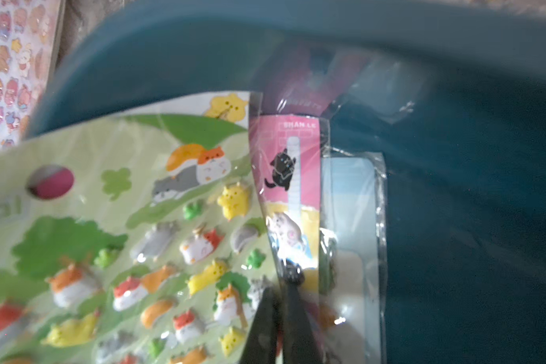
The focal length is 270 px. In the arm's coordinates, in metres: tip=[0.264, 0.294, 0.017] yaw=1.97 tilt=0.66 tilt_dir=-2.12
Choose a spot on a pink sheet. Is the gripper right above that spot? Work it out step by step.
Pink sheet: at (287, 163)
Going straight down, the gripper lands at: (293, 290)
Gap right in the image ~ 0.006 m (measured parallel to the ground, though from here the point appears left of the landing spot)
Gap up in the image ~ 0.047 m
Image right, in the arm's axes = (cos(yaw), sin(yaw)) = (cos(1.97), sin(1.97)) = (-0.389, 0.921)
Image up, in the arm's axes = (-sin(yaw), cos(yaw)) = (-0.921, -0.389)
Move = gap right * image right + gap up * image up = 0.006 * (-0.389, 0.921) + 0.047 * (-0.921, -0.389) = (-0.046, -0.013) m
New position = tip + move = (0.264, 0.294) + (-0.046, -0.013) = (0.218, 0.281) m
Distance to move = sqrt((-0.046)**2 + (-0.013)**2) = 0.048 m
Lined up (within 0.02 m)? 0.048 >= 0.02, so no
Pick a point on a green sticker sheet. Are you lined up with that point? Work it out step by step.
Green sticker sheet: at (81, 245)
Going straight down, the gripper lands at: (293, 290)
Gap right in the image ~ -0.037 m
Gap up in the image ~ 0.025 m
Image right, in the arm's axes = (cos(yaw), sin(yaw)) = (cos(1.97), sin(1.97)) = (-0.389, 0.921)
Image up, in the arm's axes = (-sin(yaw), cos(yaw)) = (-0.921, -0.389)
Move = gap right * image right + gap up * image up = -0.037 * (-0.389, 0.921) + 0.025 * (-0.921, -0.389) = (-0.009, -0.044) m
New position = tip + move = (0.264, 0.294) + (-0.009, -0.044) = (0.255, 0.250) m
Distance to move = sqrt((-0.009)**2 + (-0.044)**2) = 0.045 m
Lined up (within 0.02 m)? 0.045 >= 0.02, so no
